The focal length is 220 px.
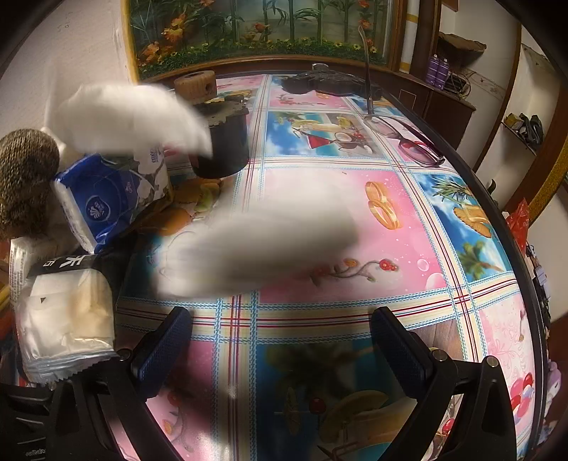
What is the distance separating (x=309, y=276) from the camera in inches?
5.10

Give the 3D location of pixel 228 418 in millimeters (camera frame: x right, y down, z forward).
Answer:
(-27, 88, 82)

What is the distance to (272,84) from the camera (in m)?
0.372

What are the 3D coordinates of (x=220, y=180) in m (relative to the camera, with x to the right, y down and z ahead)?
(-0.054, -0.058, 0.183)

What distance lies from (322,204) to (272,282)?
74 millimetres

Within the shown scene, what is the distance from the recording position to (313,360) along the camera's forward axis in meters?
0.102

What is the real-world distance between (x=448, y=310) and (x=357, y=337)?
6.9cm

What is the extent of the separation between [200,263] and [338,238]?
94 millimetres

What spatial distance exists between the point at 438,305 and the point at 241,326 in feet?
0.408

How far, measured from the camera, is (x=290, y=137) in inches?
8.89

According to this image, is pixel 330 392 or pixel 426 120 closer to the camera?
pixel 330 392

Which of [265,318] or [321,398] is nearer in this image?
[321,398]

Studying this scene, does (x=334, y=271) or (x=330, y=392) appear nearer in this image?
(x=330, y=392)

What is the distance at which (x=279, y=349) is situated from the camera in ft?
0.346

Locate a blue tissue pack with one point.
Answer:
[103,198]

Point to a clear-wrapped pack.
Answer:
(64,319)

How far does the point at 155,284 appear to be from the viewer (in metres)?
0.126

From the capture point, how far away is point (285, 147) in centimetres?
21.2

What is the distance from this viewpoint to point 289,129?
237 millimetres
